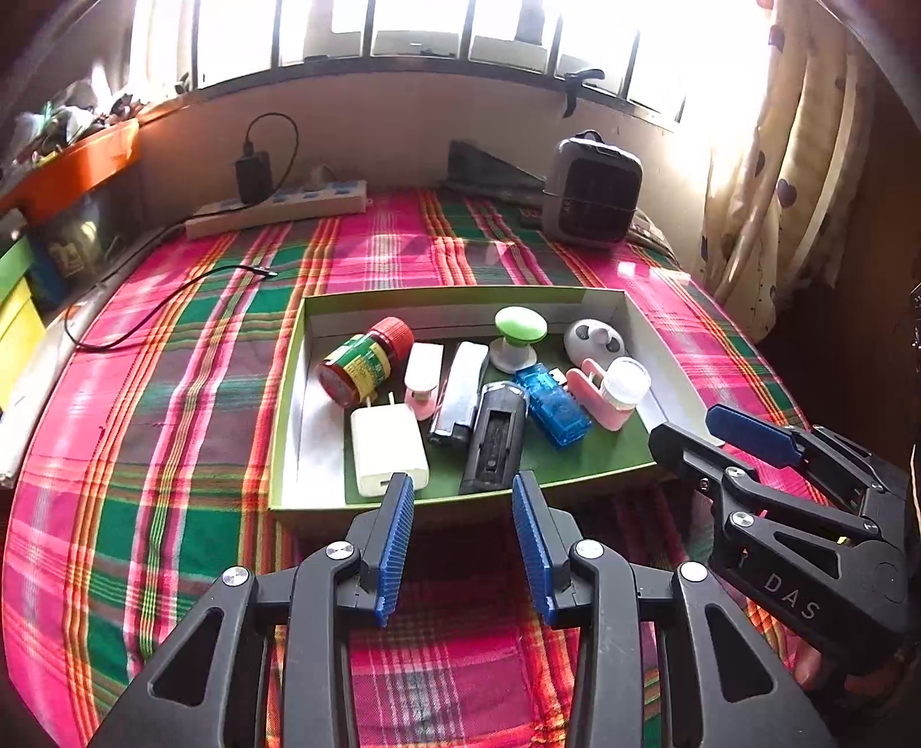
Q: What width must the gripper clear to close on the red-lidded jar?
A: ~3.1 cm.
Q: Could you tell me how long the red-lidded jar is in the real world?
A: ~6.1 cm.
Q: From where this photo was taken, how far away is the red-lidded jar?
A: ~17.8 cm.
